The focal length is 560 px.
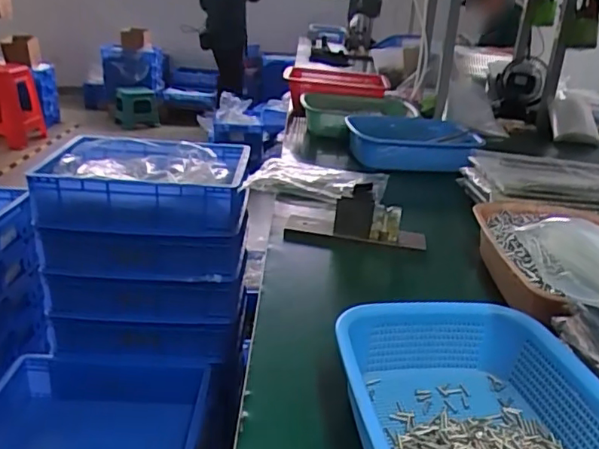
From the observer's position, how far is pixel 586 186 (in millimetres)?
877

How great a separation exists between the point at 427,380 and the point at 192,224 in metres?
0.70

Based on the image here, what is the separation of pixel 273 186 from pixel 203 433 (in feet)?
1.89

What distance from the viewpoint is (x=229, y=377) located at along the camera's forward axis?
49.13 inches

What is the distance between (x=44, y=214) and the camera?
1121 mm

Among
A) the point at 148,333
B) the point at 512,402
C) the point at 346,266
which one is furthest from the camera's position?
the point at 148,333

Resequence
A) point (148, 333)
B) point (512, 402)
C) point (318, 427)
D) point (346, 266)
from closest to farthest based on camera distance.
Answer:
point (318, 427) < point (512, 402) < point (346, 266) < point (148, 333)

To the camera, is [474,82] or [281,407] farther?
[474,82]

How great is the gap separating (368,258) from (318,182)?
0.901ft

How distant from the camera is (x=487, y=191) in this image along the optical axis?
913mm

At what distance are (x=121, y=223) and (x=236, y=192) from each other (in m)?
0.24

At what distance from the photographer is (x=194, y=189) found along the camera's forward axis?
1.09m

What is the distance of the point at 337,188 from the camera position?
98.6 centimetres

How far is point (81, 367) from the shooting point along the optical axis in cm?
122.8

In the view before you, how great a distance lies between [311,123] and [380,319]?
0.93m

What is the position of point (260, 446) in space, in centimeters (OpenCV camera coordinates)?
(-3.1, 18.0, 45.1)

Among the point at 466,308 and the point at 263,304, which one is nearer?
the point at 466,308

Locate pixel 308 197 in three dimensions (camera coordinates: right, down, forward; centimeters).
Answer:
(1.6, -4.7, 97.2)

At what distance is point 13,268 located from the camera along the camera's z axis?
1.48 metres

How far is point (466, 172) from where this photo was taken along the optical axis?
39.61 inches

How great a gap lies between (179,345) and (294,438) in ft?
2.67

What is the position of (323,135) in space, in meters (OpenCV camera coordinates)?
(0.060, -0.218, 1.363)

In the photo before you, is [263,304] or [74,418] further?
[74,418]
